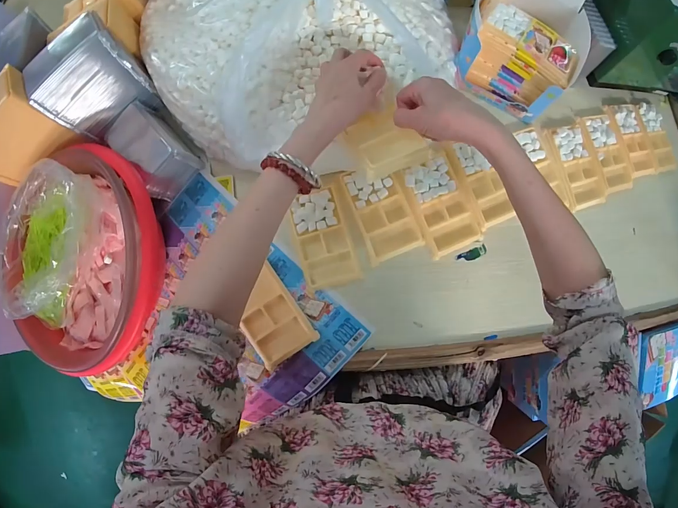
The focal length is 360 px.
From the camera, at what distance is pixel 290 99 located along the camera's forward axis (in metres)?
0.41

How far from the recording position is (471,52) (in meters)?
0.39

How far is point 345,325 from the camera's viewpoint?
1.586 feet

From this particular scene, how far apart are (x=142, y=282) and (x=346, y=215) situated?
27.9 cm

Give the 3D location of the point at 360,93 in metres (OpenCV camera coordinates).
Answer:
(0.021, -0.159, 0.332)

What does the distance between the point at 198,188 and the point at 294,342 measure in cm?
26.5

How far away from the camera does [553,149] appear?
46.8 cm

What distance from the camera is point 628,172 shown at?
0.45 meters

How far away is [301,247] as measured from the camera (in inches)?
19.23

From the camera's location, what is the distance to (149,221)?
39.7cm

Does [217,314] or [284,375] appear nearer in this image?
[217,314]

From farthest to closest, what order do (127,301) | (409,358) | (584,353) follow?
(409,358)
(127,301)
(584,353)

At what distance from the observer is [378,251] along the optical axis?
0.48 metres

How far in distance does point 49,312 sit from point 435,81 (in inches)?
22.55

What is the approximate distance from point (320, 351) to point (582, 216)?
443 millimetres

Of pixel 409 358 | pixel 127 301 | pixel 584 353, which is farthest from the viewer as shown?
pixel 409 358

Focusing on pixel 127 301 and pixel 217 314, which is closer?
pixel 217 314

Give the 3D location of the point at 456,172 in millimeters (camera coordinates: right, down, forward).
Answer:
(165, -113, 476)

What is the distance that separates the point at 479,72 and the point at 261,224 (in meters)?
0.39

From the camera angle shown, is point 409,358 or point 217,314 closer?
point 217,314

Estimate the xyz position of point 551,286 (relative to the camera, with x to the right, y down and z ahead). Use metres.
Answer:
(0.206, 0.033, 0.303)

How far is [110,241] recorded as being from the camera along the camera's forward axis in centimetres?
41.3

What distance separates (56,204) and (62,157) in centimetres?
7.0
